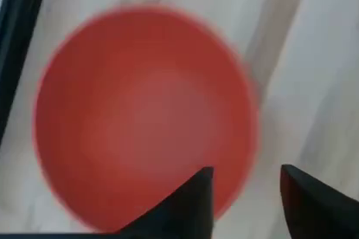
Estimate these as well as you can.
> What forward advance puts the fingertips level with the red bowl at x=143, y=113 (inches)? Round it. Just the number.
5
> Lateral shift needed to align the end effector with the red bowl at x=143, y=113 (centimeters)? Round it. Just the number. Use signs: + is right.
-8
